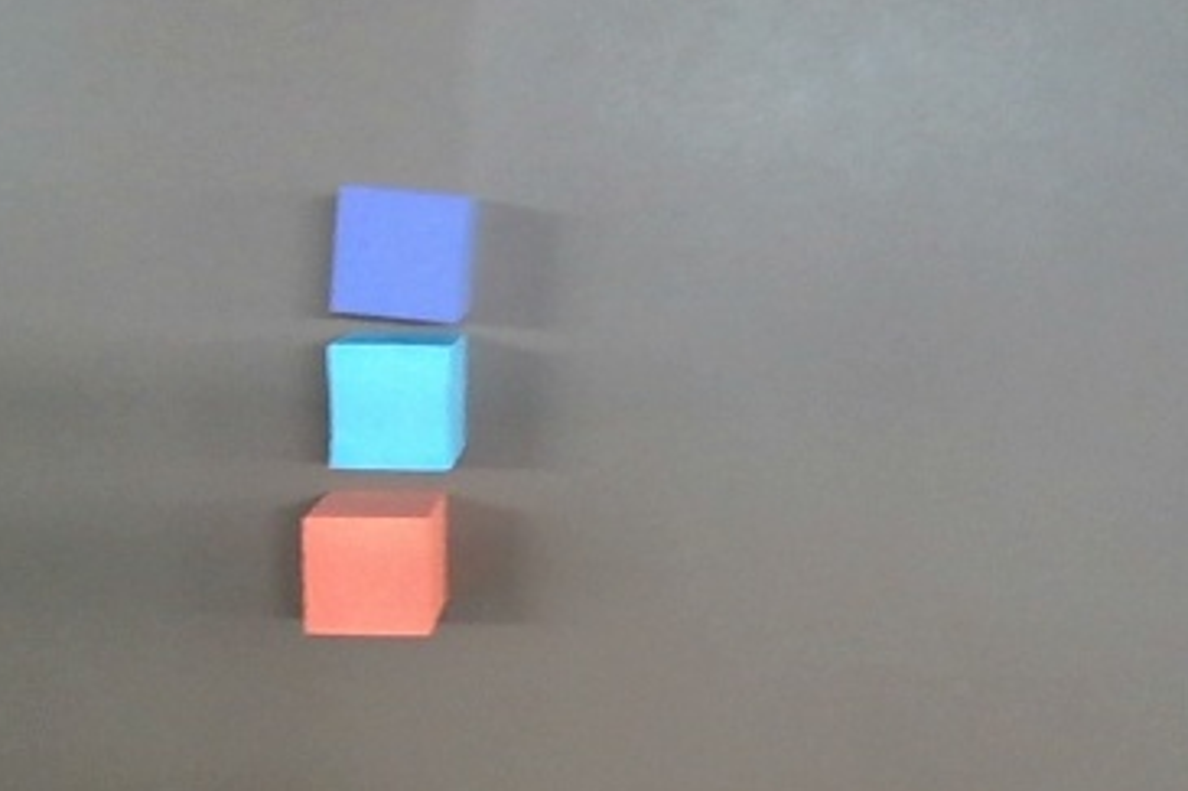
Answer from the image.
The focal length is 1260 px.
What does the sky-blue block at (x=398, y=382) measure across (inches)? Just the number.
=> 2.5
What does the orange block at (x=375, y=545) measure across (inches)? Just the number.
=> 2.8
